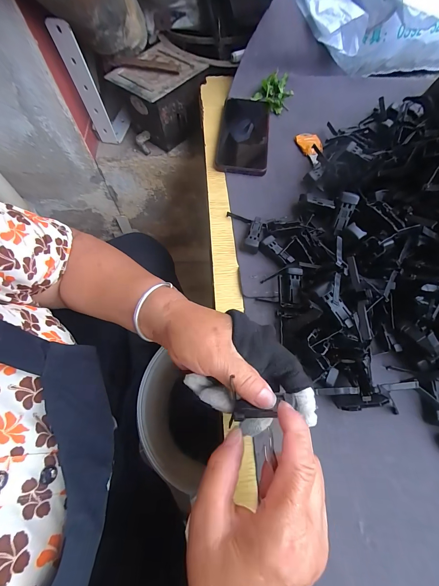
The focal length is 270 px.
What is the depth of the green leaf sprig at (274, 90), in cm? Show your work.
Opposite edges: (287, 73), (268, 105)
Real size: about 6.5 cm
Size in the image = sqrt((287 - 268)^2 + (105 - 73)^2) = 37 px
Depth = focal length * real size / size in the image = 270 * 6.5 / 37 = 47.4 cm
